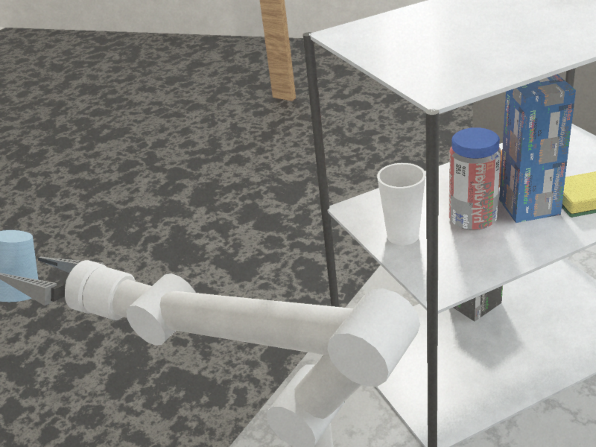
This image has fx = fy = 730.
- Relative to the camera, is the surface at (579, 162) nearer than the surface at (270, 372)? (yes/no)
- yes
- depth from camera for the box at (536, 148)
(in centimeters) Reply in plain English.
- Around 98.2 cm.
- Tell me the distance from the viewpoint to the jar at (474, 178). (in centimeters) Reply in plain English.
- It's roughly 99.0 cm from the lens.
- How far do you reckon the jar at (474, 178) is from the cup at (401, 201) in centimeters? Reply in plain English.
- That's roughly 10.4 cm.
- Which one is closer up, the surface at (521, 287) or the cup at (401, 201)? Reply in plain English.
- That's the cup at (401, 201).
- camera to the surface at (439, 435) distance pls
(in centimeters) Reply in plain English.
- Estimated at 110.0 cm.
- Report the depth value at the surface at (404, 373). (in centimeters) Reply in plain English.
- I'd estimate 120.8 cm.
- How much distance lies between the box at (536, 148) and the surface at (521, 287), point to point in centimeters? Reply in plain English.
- Estimated: 43.8 cm.
